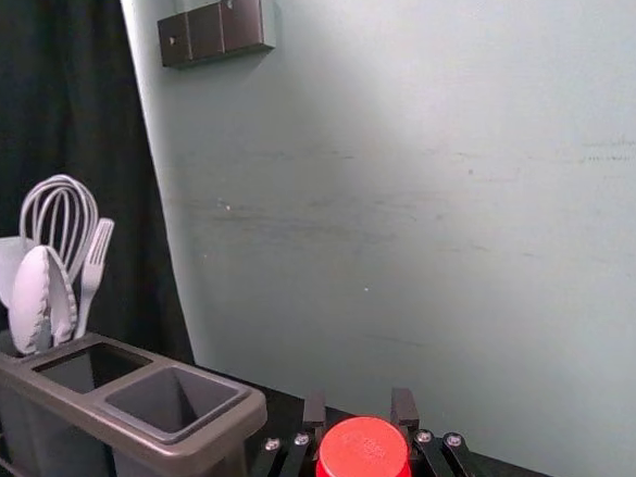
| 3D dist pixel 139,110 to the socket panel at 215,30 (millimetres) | 236 |
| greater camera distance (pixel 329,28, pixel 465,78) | pixel 329,28 |
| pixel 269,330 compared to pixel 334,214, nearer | pixel 334,214 |
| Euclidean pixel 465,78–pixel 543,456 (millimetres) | 595 |
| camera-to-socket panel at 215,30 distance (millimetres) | 781 |
